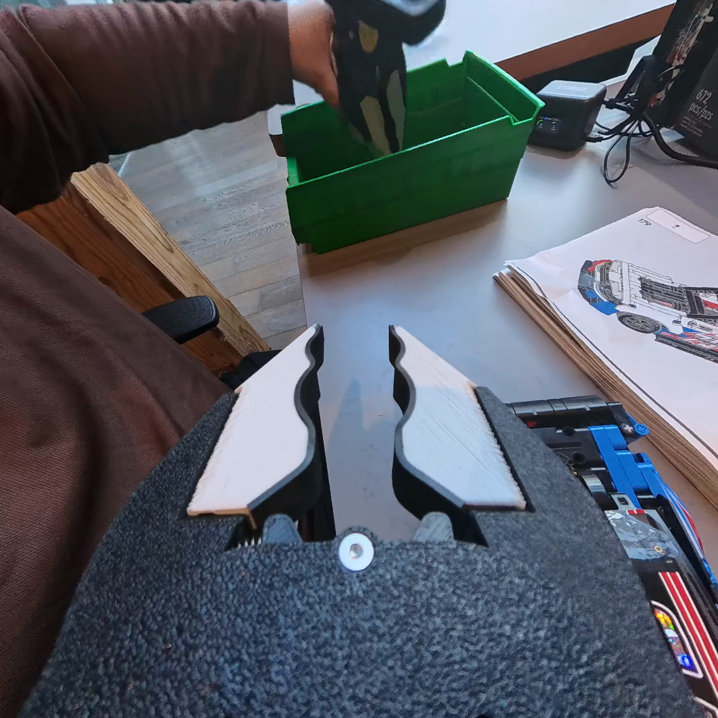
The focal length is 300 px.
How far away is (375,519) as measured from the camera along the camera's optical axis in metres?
0.238

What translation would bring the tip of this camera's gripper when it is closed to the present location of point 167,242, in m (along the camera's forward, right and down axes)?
(0.600, -0.477, -0.277)

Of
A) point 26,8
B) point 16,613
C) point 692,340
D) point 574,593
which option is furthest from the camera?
point 26,8

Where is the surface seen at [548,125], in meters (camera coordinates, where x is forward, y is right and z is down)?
(0.412, 0.259, -0.320)

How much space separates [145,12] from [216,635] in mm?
495

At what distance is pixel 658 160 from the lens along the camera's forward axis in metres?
0.374

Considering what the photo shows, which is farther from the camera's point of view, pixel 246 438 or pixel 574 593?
pixel 246 438

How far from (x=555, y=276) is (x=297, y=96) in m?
0.552

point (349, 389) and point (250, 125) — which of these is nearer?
point (349, 389)

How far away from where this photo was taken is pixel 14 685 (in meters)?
0.157

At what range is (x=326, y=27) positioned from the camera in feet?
1.003

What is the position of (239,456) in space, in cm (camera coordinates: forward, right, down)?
(7.3, -2.9, 2.4)

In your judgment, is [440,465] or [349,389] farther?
[349,389]

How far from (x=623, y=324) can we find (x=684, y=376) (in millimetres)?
56

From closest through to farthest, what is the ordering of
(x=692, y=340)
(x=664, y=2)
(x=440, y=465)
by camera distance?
(x=440, y=465) → (x=692, y=340) → (x=664, y=2)

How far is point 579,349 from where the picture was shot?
10.17 inches

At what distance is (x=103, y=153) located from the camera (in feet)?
1.154

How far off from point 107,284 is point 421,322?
72.7 centimetres

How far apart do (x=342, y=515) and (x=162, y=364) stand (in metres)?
0.236

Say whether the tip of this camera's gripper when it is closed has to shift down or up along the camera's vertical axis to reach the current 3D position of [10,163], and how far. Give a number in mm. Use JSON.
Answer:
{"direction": "up", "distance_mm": 168}

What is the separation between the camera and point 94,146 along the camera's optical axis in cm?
33.9

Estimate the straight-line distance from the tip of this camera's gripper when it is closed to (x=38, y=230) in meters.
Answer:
0.748

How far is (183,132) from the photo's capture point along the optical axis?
0.373m

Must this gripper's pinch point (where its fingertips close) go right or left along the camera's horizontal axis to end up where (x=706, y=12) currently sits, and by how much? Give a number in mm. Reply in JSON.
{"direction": "right", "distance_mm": 365}

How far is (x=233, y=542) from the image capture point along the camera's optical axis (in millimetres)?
57

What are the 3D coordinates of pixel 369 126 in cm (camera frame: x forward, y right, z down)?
(35.0, 1.2, -27.0)

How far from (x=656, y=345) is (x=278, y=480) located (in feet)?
1.034
